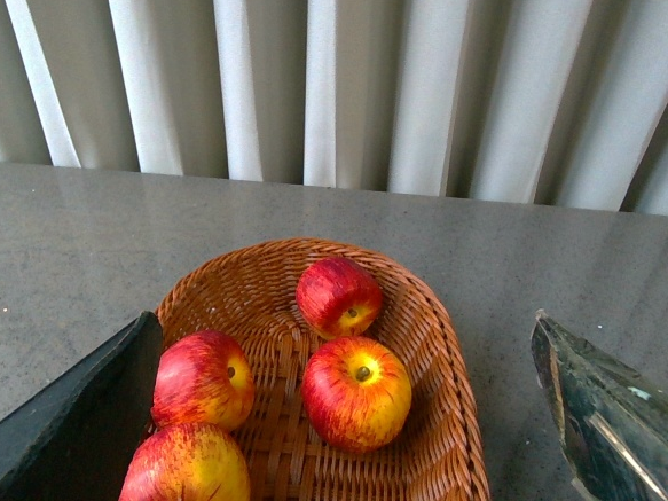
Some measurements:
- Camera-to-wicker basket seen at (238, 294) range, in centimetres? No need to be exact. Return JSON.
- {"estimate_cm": 43}
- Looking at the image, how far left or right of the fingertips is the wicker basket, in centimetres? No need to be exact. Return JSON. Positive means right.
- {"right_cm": -7}
